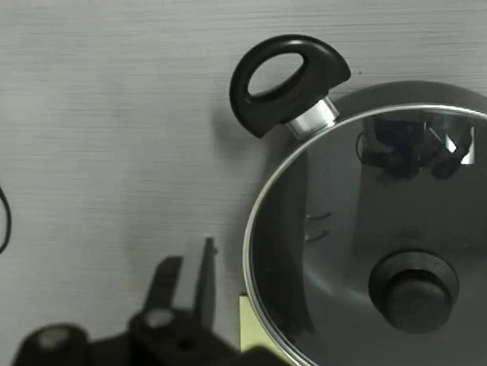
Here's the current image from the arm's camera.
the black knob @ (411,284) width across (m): 0.057
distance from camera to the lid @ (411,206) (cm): 47.2
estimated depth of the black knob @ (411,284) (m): 0.391
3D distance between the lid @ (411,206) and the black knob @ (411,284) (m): 0.098
